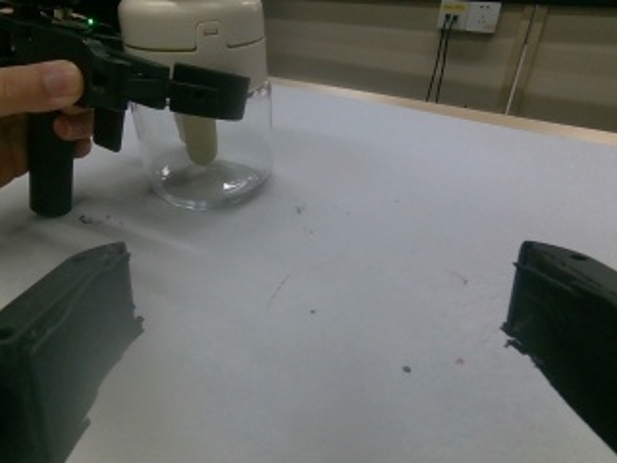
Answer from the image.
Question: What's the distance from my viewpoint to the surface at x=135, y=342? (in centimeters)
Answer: 17.1 centimeters.

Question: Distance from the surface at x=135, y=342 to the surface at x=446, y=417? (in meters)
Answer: 0.124 meters.

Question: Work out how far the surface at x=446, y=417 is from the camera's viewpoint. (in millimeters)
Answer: 149 millimeters.

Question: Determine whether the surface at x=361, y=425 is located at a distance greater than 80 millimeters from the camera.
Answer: Yes.

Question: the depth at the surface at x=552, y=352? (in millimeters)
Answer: 83 millimeters.

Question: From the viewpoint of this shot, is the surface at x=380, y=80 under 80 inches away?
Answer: Yes.

